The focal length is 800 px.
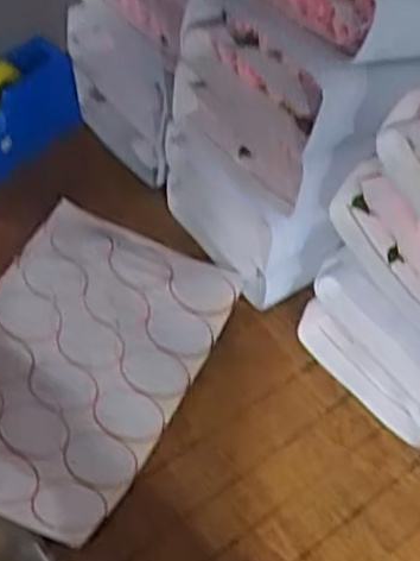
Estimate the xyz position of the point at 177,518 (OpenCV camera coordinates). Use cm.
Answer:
(-3.0, 21.6, 71.5)

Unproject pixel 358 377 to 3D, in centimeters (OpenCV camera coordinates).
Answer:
(14.5, 9.4, 77.1)

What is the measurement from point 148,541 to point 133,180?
1.300 ft

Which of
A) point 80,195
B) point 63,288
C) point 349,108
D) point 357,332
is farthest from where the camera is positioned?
point 80,195

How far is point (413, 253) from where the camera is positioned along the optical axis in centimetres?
68.0

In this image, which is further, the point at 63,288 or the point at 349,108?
the point at 63,288

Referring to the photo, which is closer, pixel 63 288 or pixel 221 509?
pixel 221 509

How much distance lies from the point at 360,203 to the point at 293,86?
0.11 meters

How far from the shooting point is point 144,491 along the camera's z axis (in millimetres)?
729

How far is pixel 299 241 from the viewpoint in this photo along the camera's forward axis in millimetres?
761

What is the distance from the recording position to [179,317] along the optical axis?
818mm

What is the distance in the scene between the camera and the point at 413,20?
67.4 cm

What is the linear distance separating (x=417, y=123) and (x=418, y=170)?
3.6 cm

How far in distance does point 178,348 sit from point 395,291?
0.727ft

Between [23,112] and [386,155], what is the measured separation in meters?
0.42

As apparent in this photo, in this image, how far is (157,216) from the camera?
897 millimetres

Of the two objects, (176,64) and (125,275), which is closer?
(176,64)

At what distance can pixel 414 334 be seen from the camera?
69.4 cm

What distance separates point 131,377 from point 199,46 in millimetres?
307

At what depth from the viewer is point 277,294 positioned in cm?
81.3

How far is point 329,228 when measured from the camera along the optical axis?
737 mm

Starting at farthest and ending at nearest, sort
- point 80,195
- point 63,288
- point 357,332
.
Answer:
point 80,195 > point 63,288 > point 357,332

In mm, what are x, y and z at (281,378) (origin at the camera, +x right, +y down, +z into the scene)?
(71, 97, 793)
